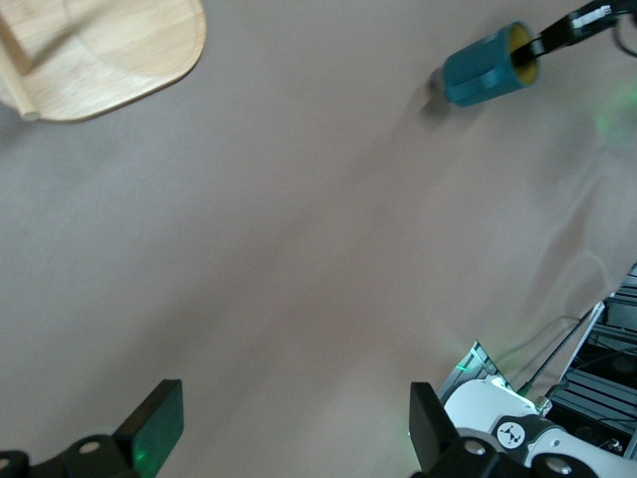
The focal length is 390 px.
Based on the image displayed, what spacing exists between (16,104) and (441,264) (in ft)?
1.820

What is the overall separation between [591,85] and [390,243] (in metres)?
0.585

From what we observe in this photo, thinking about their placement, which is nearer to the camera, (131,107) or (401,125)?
(131,107)

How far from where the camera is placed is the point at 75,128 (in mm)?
374

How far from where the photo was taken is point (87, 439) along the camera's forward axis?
105mm

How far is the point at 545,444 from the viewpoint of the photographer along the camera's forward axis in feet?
1.649

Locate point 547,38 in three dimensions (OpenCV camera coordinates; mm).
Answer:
(274, -248, 463)

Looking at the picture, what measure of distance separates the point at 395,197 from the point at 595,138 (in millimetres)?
533

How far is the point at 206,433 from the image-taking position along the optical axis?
45.0 centimetres

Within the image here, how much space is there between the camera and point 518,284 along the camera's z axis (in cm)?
69.6

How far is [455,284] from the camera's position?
0.622 meters

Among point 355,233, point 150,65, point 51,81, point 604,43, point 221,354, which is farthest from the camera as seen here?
point 604,43

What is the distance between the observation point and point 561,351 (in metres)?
0.769

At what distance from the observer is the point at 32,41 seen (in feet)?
1.142

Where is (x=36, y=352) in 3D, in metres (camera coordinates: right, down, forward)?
(-0.276, 0.105, 0.370)

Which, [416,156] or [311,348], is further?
[416,156]

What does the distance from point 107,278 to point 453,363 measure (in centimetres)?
52.3
